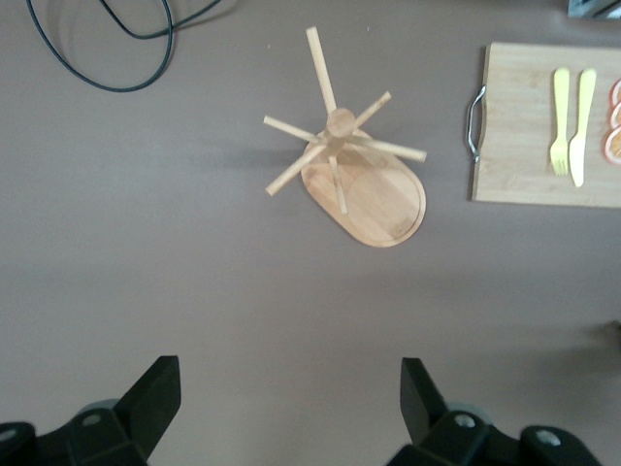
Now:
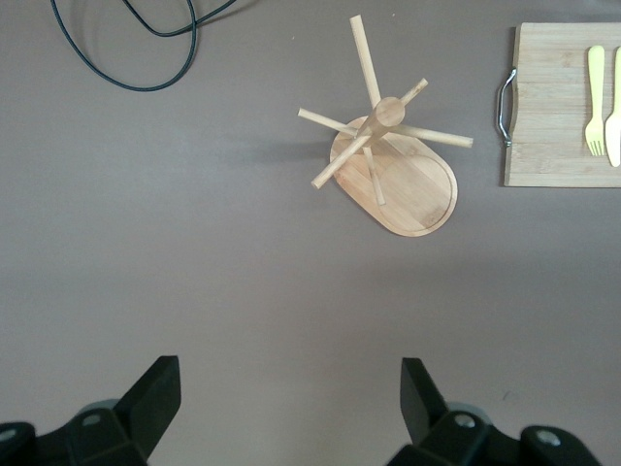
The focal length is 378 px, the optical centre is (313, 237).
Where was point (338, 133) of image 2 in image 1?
[307, 142]
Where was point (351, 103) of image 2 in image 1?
[322, 113]
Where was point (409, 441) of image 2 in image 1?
on the gripper
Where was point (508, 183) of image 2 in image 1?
[476, 197]
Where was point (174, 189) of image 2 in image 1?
[144, 191]
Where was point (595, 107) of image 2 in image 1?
[560, 127]
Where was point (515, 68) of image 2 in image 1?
[485, 86]
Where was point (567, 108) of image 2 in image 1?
[533, 127]
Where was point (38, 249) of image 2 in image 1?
[3, 246]
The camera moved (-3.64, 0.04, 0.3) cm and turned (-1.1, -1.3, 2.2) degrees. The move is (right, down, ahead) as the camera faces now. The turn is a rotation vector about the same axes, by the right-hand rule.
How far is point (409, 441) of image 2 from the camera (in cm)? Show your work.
Match in image 1: it moves with the camera, so can't triangulate
Depth by eye ≈ 65.9 cm
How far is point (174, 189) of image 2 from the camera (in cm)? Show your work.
Match in image 1: (144, 191)
Lens distortion: small
With the camera's turn undone = (144, 191) rotated by (1.1, 1.3, -2.2) degrees = (152, 190)
Disparity in x = 152 - 174 = -22 px
Pixels from centre = 152 - 313 = -161 px
Depth = (focal length × move right - pixels from centre × move ahead) / disparity = (378 × (-3.64) - (-161) × 0.3) / (-22) = (-1375.92 - (-48.3)) / (-22) = -1327.62 / (-22) = 60.3 cm
